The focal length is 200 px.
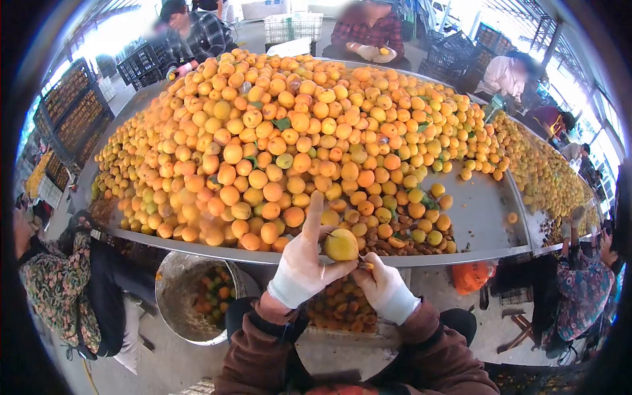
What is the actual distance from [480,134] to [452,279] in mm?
686

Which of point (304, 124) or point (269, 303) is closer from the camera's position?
point (269, 303)

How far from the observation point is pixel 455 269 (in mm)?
814

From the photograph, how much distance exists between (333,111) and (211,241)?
1.456ft

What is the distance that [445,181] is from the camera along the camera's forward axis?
25.07 inches

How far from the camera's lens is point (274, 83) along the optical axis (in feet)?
1.420

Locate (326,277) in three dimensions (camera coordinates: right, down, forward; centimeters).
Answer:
(0.4, 9.4, 27.5)

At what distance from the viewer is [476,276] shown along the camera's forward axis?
672 mm

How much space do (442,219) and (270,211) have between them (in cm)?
45.6

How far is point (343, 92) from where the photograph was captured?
488 millimetres

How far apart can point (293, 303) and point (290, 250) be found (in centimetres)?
8.0

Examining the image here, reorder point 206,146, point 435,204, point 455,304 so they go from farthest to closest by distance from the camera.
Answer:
point 455,304, point 435,204, point 206,146

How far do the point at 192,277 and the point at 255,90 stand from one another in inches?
27.55

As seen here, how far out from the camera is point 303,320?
12.84 inches

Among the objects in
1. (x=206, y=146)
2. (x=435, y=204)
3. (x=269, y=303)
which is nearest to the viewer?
(x=269, y=303)

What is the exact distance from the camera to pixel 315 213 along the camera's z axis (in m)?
0.264

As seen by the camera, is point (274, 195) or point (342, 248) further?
point (274, 195)

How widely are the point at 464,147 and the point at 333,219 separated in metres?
0.589

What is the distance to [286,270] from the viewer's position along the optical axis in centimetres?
26.7

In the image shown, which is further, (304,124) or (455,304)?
(455,304)

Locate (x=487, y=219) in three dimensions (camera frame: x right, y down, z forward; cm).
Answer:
(56.0, 3.2, 52.7)

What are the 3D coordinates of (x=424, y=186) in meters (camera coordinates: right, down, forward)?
(0.336, -0.081, 0.616)

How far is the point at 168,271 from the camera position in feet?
1.672
